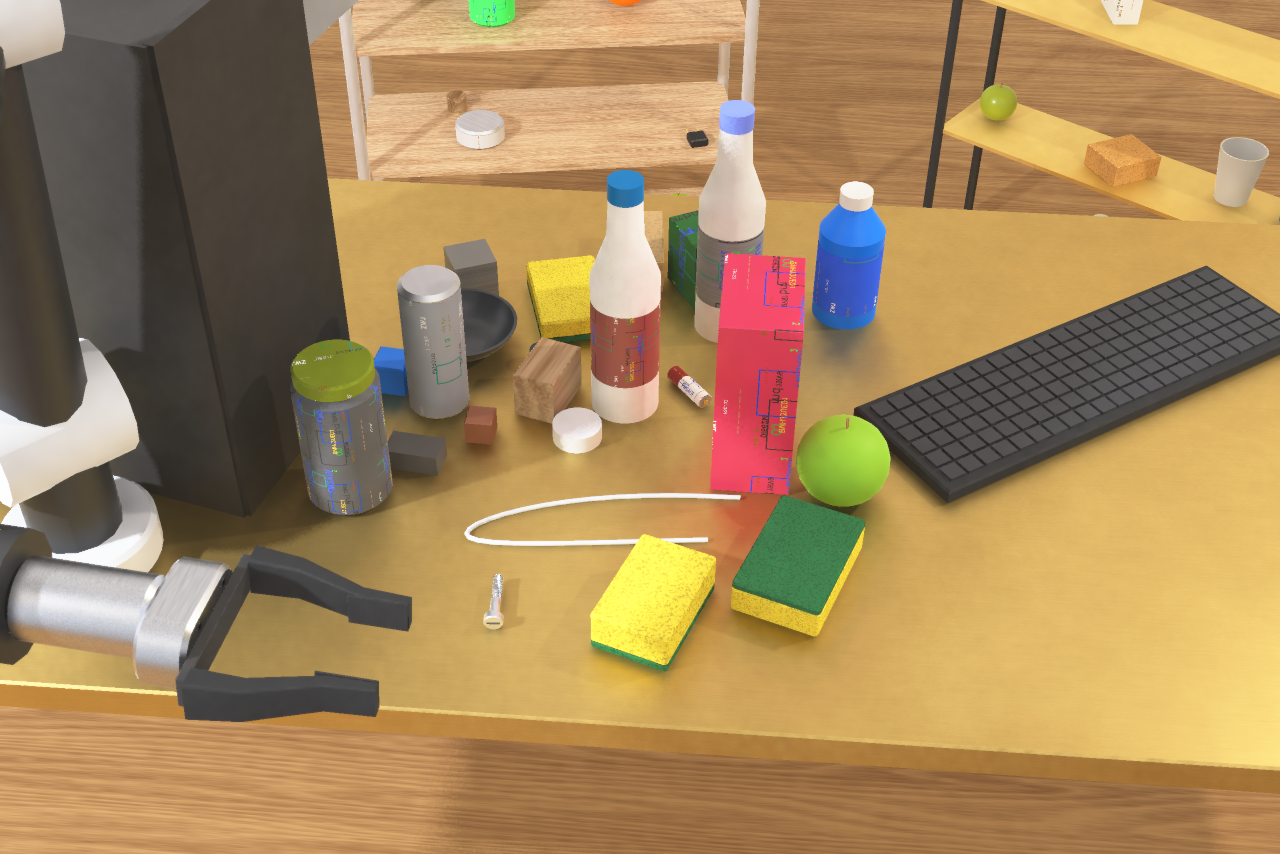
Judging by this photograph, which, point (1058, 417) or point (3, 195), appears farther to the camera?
point (1058, 417)

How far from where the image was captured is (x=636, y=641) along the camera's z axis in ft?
3.855

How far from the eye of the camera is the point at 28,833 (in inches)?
77.59

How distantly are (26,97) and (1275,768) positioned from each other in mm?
948

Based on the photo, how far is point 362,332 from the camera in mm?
1499

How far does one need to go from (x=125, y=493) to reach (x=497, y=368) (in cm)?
35.3

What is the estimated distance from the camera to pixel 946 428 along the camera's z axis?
1373 millimetres

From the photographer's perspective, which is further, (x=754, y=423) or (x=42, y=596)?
(x=754, y=423)

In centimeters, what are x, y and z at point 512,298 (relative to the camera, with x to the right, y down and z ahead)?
(-12.4, -12.5, 154.2)

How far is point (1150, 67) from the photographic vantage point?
3519mm

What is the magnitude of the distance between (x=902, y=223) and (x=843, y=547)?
521mm

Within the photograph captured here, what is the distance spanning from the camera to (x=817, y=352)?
4.859 feet

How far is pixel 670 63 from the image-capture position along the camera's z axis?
11.534 ft

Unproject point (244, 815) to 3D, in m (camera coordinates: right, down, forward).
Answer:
(-0.496, 0.488, 1.994)

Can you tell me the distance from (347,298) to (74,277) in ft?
1.232

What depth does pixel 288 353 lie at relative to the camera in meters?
1.308

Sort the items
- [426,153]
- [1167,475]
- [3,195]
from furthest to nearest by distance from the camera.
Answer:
[426,153] → [1167,475] → [3,195]
